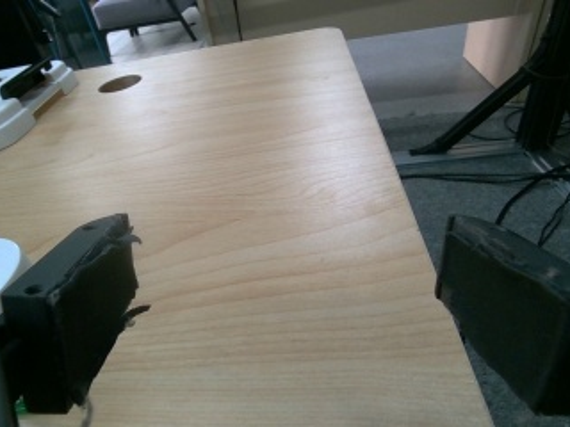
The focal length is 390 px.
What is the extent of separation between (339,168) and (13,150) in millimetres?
284

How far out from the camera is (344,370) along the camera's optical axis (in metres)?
0.135

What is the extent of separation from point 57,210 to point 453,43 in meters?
2.087

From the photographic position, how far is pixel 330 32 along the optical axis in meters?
0.454

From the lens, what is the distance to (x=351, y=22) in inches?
47.54

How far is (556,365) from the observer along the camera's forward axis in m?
0.065

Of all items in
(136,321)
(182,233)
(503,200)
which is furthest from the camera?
(503,200)

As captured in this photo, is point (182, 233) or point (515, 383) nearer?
point (515, 383)

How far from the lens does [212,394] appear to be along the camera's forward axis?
133mm

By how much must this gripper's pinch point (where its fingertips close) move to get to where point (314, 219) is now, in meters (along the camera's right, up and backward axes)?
(0.015, 0.003, -0.086)

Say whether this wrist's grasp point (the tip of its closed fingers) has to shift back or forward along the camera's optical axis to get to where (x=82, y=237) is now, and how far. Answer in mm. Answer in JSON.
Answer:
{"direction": "back", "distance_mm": 33}

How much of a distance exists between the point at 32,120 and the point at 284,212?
0.991ft

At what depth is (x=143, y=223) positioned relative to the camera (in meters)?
0.215

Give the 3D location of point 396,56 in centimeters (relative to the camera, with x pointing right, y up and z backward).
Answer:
(52.7, 75.2, -188.6)

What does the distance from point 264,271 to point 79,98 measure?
0.344m

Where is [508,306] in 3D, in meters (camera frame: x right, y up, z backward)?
(0.040, -0.017, -0.073)

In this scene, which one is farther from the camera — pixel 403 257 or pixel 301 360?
pixel 403 257

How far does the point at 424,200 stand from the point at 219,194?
3.166ft

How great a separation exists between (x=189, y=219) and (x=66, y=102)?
0.289m

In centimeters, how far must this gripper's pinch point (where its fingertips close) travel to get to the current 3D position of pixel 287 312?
5.5

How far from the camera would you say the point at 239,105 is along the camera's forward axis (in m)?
0.326

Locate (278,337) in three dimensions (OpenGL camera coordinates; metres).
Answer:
(-0.003, -0.047, -0.148)

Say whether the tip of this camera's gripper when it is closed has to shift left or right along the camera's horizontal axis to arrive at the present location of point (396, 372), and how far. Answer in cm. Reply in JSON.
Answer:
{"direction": "right", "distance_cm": 3.7}

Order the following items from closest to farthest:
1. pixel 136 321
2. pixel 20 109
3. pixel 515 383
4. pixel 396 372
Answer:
pixel 515 383, pixel 396 372, pixel 136 321, pixel 20 109

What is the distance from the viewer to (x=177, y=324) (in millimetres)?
158

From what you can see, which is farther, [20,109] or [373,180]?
[20,109]

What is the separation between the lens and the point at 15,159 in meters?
0.306
